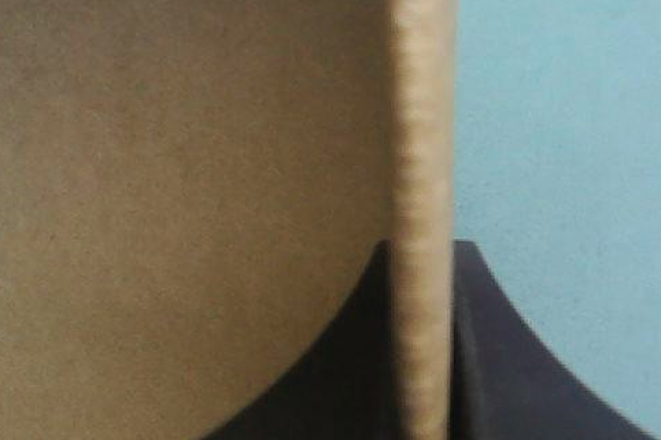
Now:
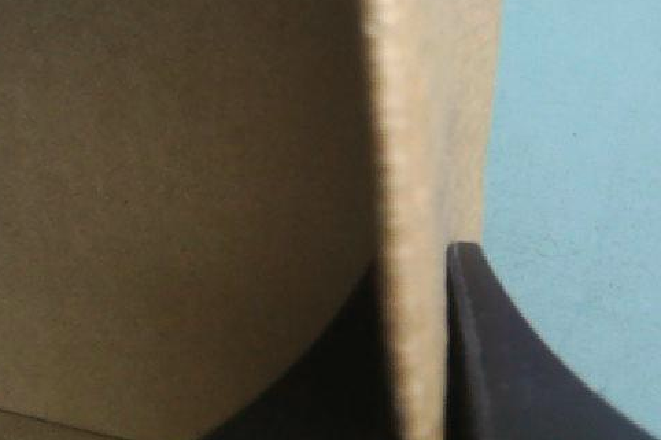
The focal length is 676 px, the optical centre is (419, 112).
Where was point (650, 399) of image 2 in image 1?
hidden
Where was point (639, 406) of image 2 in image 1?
hidden
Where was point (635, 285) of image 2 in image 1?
[463, 202]
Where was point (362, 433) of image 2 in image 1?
on the gripper
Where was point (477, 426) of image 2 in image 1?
on the gripper
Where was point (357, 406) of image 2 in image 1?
on the gripper
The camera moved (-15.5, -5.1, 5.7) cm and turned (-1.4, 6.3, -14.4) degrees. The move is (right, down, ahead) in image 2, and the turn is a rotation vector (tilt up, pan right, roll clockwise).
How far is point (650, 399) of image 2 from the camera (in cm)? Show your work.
In image 1: hidden, so can't triangulate
Estimated depth ≈ 36.5 cm
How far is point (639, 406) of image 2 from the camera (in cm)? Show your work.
In image 1: hidden, so can't triangulate
Estimated depth ≈ 36.3 cm
